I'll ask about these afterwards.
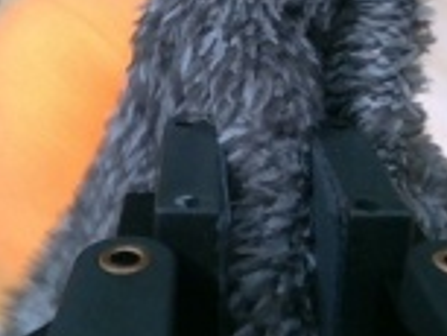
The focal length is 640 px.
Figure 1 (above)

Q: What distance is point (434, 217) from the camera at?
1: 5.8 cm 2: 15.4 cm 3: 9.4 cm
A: 3
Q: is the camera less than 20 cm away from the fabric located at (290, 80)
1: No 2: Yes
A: 2
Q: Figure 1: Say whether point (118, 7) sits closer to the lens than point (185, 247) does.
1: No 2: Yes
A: 1
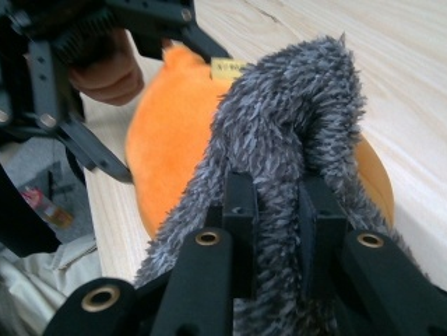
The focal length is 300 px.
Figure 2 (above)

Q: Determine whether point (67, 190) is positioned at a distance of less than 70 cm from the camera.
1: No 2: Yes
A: 1
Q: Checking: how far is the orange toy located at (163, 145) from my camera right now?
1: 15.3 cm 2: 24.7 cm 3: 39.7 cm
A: 1
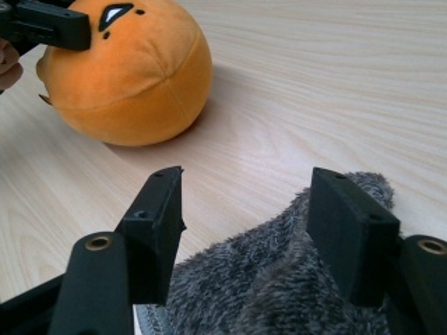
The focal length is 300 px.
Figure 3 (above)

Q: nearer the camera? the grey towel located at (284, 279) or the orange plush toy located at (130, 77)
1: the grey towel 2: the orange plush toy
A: 1
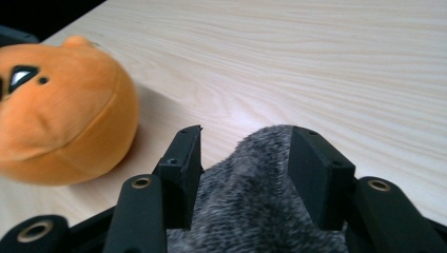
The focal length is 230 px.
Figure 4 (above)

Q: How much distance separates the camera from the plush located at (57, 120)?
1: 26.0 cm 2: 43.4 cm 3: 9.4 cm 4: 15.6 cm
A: 4
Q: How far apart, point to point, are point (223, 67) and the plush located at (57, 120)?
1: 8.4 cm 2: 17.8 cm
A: 2
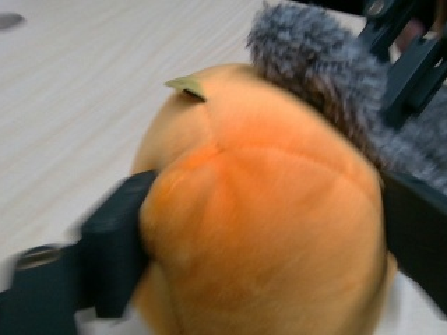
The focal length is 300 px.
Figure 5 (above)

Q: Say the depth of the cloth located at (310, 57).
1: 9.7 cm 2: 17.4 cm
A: 1
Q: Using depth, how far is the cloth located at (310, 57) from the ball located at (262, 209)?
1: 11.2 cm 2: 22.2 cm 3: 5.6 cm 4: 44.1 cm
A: 3
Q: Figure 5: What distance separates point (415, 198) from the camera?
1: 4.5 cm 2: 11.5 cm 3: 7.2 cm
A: 3
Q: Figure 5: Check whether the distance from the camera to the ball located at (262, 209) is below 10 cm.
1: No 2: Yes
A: 2
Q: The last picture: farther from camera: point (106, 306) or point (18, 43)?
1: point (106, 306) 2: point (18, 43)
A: 2
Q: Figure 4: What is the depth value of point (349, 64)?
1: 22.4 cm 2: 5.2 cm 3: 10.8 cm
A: 1
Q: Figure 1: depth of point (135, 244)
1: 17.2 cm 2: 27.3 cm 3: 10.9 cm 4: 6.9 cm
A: 4
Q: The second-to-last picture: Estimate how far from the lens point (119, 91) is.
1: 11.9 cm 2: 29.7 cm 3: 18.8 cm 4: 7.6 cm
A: 3
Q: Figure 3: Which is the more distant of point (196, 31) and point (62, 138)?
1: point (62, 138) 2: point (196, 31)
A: 1
